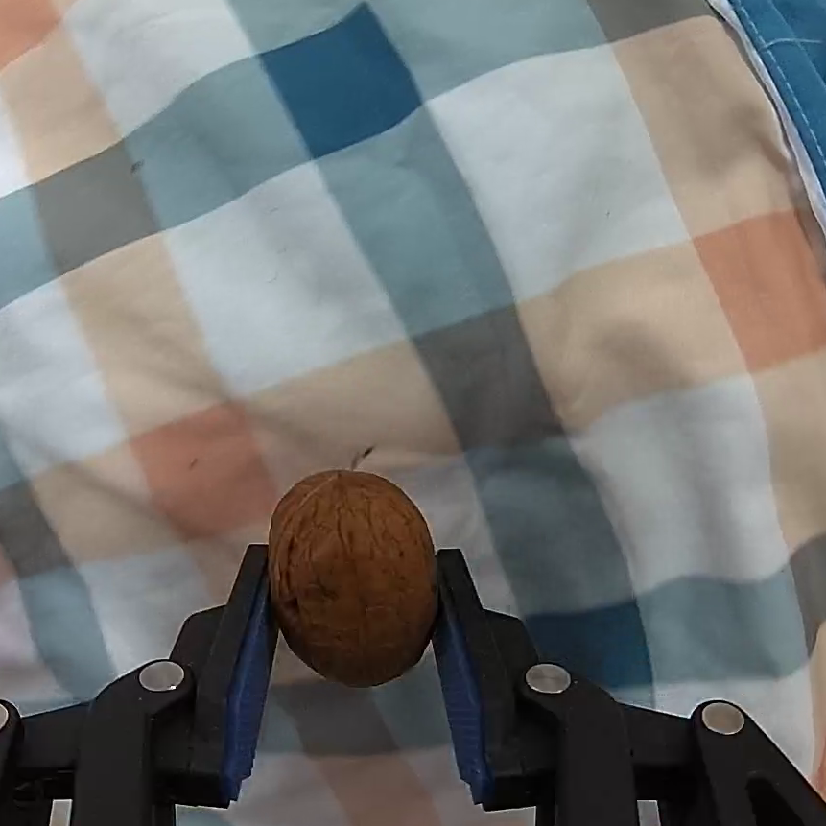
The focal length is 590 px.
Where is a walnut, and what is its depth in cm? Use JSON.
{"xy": [354, 559], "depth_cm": 9.7}
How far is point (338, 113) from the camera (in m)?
0.109
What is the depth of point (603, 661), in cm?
12.3
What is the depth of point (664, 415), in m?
0.108
